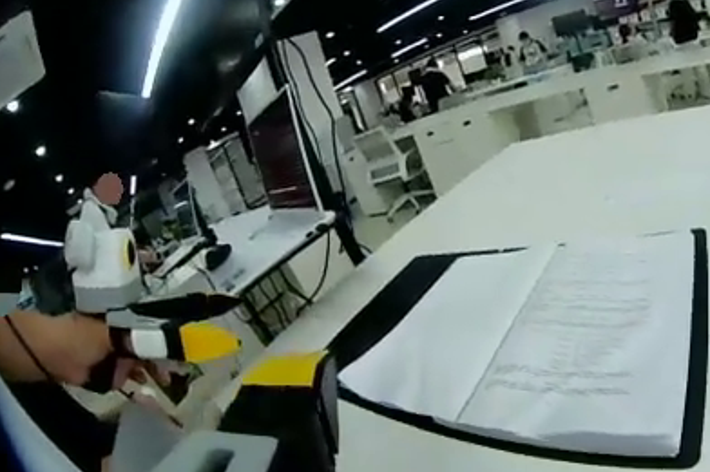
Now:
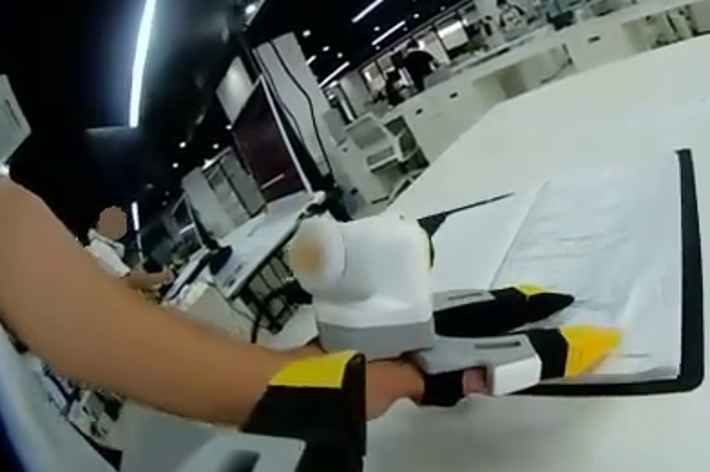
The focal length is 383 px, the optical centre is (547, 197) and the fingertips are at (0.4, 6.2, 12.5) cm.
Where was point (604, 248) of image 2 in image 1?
[615, 322]
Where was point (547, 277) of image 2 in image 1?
[558, 343]
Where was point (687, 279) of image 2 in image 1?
[692, 361]
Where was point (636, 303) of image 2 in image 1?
[642, 380]
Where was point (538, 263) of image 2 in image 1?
[550, 328]
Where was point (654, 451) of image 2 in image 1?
out of view
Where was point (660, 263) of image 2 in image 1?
[668, 343]
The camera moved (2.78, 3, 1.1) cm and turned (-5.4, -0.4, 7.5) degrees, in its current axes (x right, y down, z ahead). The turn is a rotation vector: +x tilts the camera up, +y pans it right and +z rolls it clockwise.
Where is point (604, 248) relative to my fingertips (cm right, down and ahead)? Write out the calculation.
In image 1: (615, 322)
Lens distortion: too large to triangulate
Depth ≈ 34.8 cm
Right of the camera = (x - centre x) · depth / focal length = (604 - 547) · 34.8 / 383 = 5.2 cm
Down from the camera = (y - centre y) · depth / focal length = (248 - 197) · 34.8 / 383 = 4.6 cm
Offset = (right, down, depth) - fingertips = (5.2, 4.6, 34.8) - (0.4, 6.2, 12.5) = (4.8, -1.6, 22.3) cm
If I closed now, would that point be between the fingertips? no
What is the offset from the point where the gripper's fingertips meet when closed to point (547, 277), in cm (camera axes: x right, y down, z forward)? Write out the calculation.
In image 1: (558, 343)
Lens distortion: small
Without the rotation = (558, 343) rotated by (5.4, 0.4, -7.5) degrees = (576, 300)
Shift in x = 576 - 547 = 29 px
Pixels from centre = 576 - 547 = 29 px
Depth = (focal length · move right - pixels from centre · move ahead) / shift = (383 · 2.78 - 29 · 1.1) / 29 = (1064.74 - 31.9) / 29 = 1032.84 / 29 = 35.6 cm
Right of the camera = (x - centre x) · depth / focal length = (547 - 547) · 35.6 / 383 = 0.0 cm
Down from the camera = (y - centre y) · depth / focal length = (277 - 197) · 35.6 / 383 = 7.4 cm
Offset = (right, down, depth) - fingertips = (0.0, 7.4, 35.6) - (0.4, 6.2, 12.5) = (-0.4, 1.2, 23.1) cm
If I closed now, would that point be between the fingertips? no
